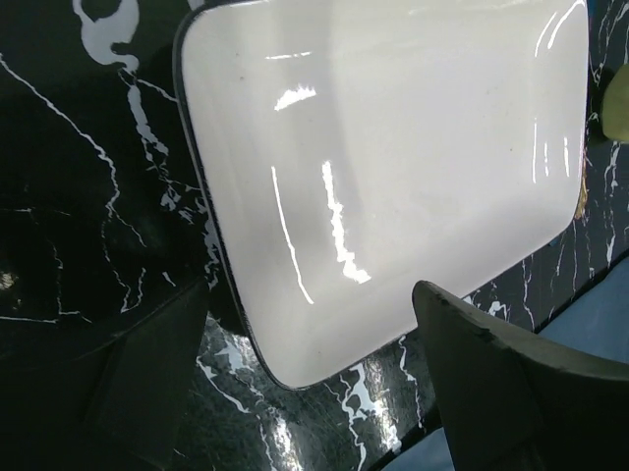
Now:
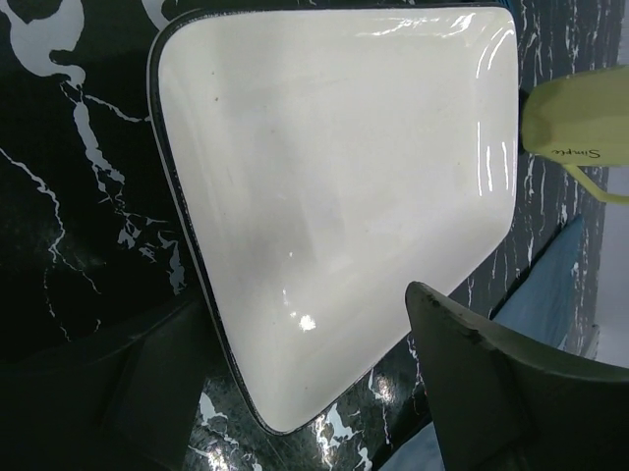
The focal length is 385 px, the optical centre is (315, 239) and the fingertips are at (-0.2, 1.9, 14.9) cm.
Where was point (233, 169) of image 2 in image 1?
[260, 145]
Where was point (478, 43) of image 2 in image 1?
[538, 17]
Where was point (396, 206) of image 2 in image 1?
[433, 189]
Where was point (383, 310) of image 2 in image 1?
[400, 292]
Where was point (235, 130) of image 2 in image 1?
[262, 109]
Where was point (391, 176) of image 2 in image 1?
[429, 158]
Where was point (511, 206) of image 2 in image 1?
[574, 196]
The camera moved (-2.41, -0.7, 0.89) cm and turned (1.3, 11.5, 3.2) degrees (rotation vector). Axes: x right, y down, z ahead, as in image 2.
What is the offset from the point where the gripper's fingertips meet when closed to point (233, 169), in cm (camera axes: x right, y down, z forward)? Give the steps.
In image 1: (260, 145)
Lens distortion: small
Without the rotation = (260, 145) rotated by (-1.3, -11.5, -3.2) degrees = (173, 155)
Parallax in x = 173 - 233 = -60 px
Pixels from centre = 173 - 315 = -142 px
Depth = (focal length * move right - pixels from centre * move ahead) / parallax = (385 * (-2.41) - (-142) * 0.89) / (-60) = (-927.85 - (-126.38)) / (-60) = -801.47 / (-60) = 13.4 cm
Right of the camera = (x - centre x) * depth / focal length = (233 - 315) * 13.4 / 385 = -2.9 cm
Down from the camera = (y - centre y) * depth / focal length = (169 - 239) * 13.4 / 385 = -2.4 cm
From the fingertips = (right, down, depth) - fingertips = (-2.9, -2.4, 13.4) - (-0.2, 1.9, 14.9) = (-2.7, -4.3, -1.5) cm
Between the fingers? no
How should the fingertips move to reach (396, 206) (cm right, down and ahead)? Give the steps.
In image 1: (433, 189)
Lens distortion: small
Without the rotation = (433, 189) rotated by (-1.3, -11.5, -3.2) degrees = (350, 196)
Parallax in x = 350 - 396 = -46 px
Pixels from centre = 350 - 315 = 35 px
Depth = (focal length * move right - pixels from centre * move ahead) / parallax = (385 * (-2.41) - 35 * 0.89) / (-46) = (-927.85 - 31.15) / (-46) = -959 / (-46) = 20.8 cm
Right of the camera = (x - centre x) * depth / focal length = (396 - 315) * 20.8 / 385 = 4.4 cm
Down from the camera = (y - centre y) * depth / focal length = (206 - 239) * 20.8 / 385 = -1.8 cm
From the fingertips = (right, down, depth) - fingertips = (4.4, -1.8, 20.8) - (-0.2, 1.9, 14.9) = (4.6, -3.7, 5.9) cm
Between the fingers? no
